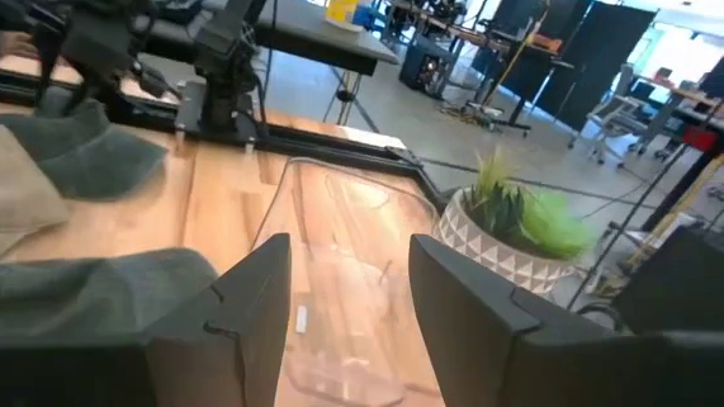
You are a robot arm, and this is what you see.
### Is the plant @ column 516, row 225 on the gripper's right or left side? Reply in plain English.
Right, as far as I can tell.

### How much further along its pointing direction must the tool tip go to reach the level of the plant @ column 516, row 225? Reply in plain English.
Approx. 25.2 cm.

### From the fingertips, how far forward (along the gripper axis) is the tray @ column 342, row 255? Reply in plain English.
It's 34.5 cm.

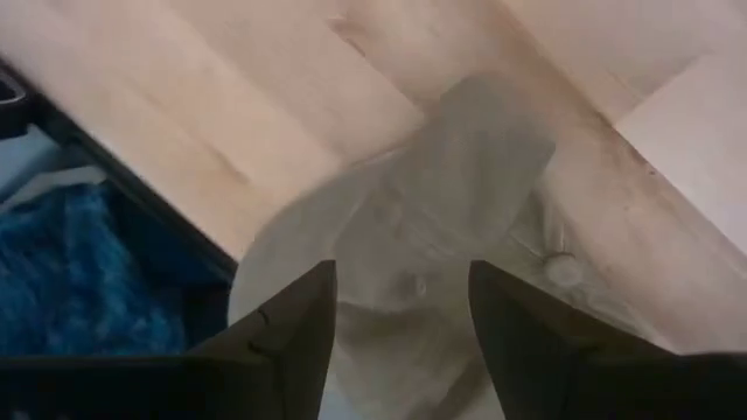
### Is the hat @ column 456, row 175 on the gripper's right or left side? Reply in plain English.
Right, as far as I can tell.

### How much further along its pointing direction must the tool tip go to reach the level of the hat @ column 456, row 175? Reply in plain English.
Approx. 6.7 cm.

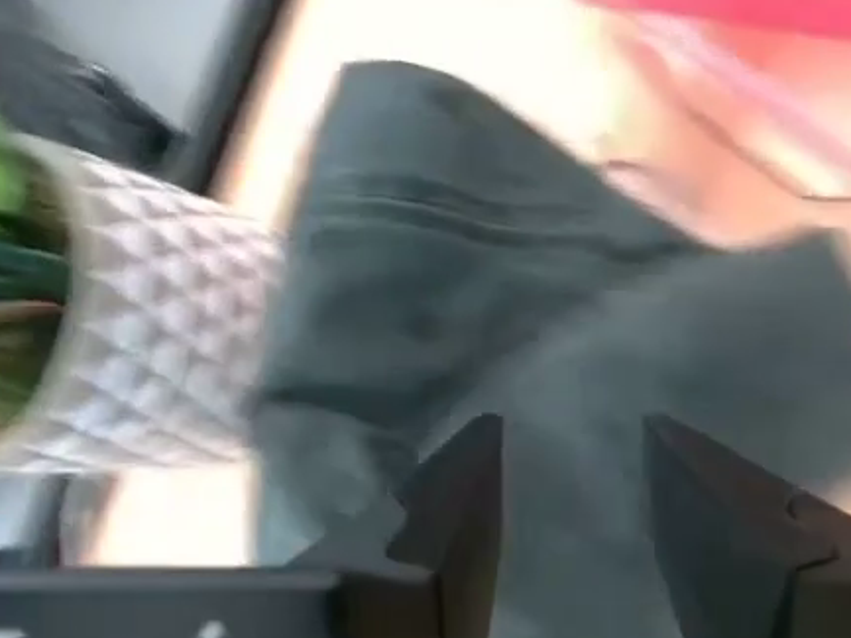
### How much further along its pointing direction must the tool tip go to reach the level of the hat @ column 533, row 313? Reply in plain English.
Approx. 8.2 cm.

